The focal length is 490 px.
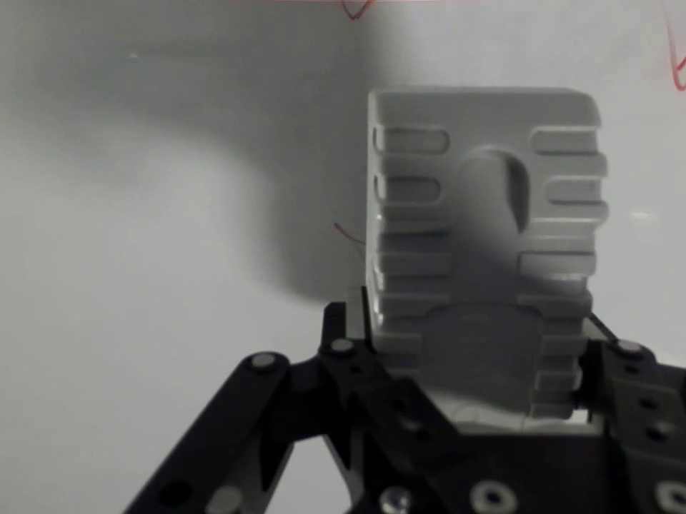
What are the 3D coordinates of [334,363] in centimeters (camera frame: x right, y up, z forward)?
(-0.2, -2.5, 11.6)

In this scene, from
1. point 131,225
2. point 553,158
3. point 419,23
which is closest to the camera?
point 553,158

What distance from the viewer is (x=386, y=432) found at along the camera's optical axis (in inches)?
3.37

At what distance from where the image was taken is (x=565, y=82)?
232 mm

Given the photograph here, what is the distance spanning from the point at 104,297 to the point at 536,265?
10.21 inches

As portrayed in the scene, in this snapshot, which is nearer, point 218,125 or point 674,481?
point 674,481

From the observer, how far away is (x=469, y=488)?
7.2 centimetres

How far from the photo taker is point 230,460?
87mm

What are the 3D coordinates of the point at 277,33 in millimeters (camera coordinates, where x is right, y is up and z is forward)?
(-33, 115, 252)

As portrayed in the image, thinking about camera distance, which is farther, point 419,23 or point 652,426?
point 419,23

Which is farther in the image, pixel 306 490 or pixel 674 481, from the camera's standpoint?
pixel 306 490

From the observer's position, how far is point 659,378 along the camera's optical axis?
0.115 metres

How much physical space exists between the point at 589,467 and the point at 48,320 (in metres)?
0.313

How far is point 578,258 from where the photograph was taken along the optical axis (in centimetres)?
12.0

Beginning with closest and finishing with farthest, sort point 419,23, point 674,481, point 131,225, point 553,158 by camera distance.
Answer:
point 674,481 → point 553,158 → point 419,23 → point 131,225

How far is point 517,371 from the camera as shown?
0.422 feet

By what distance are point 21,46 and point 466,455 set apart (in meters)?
0.315

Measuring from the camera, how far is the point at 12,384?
0.317 meters

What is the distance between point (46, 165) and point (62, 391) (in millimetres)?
140

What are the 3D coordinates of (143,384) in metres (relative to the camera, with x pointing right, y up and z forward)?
(-0.122, -0.078, 0.305)

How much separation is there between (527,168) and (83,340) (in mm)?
286

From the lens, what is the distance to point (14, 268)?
301 mm

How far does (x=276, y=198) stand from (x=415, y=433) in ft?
0.655
